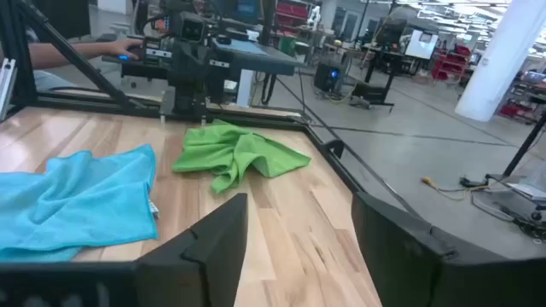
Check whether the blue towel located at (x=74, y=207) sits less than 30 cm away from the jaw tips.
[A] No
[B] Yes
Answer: A
